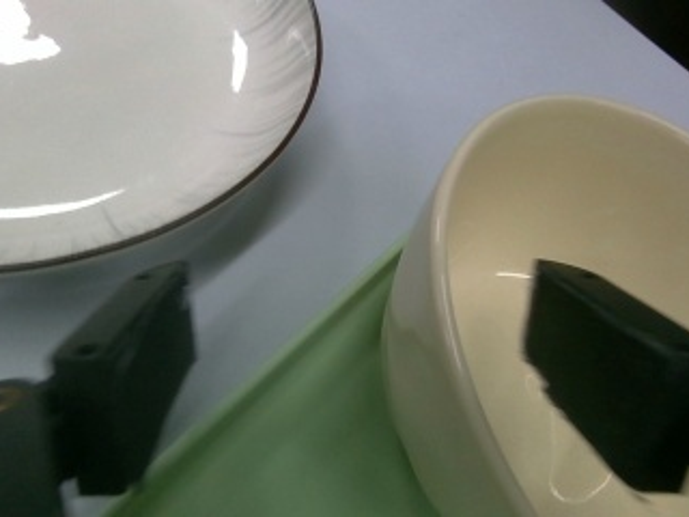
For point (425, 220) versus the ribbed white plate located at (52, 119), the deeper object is the ribbed white plate located at (52, 119).
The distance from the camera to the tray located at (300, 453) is 116 millimeters.
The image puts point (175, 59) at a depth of 154 millimeters.
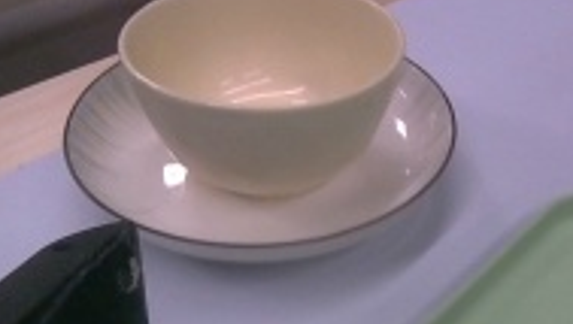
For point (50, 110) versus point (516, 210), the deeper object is point (50, 110).
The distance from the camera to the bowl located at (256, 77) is 346 millimeters.
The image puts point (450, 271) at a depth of 270 millimeters.
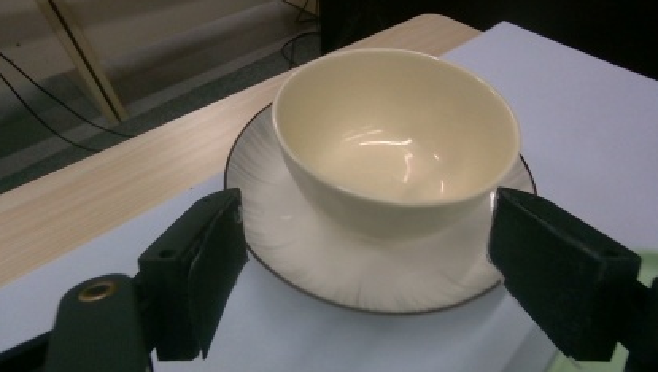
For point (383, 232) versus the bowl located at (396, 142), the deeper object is the bowl located at (396, 142).
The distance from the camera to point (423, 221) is 142 millimeters.
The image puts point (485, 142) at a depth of 177 millimeters.
